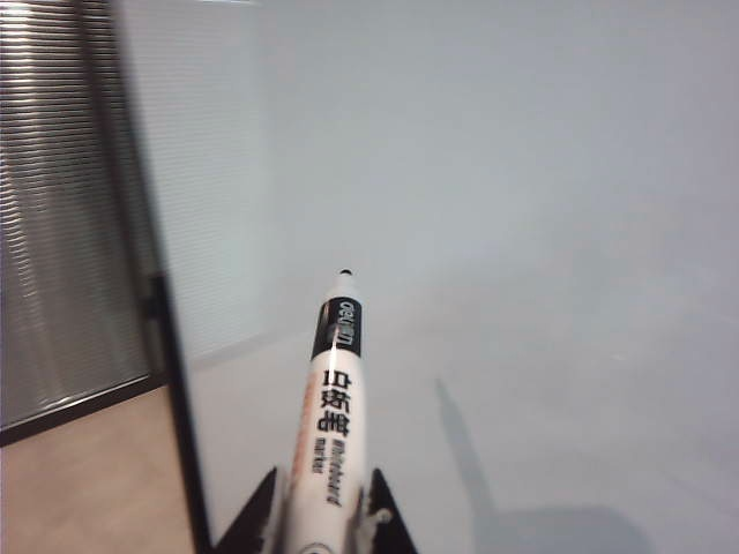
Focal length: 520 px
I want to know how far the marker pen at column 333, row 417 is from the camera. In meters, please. Approx. 0.112 meters.
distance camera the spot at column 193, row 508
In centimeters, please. Approx. 76.9 centimeters.
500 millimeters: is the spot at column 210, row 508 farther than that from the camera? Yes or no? Yes.
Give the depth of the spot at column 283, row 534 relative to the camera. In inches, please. Approx. 3.5 inches.
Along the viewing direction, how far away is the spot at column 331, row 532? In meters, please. Approx. 0.089 meters.
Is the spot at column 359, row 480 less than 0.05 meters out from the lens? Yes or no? No.
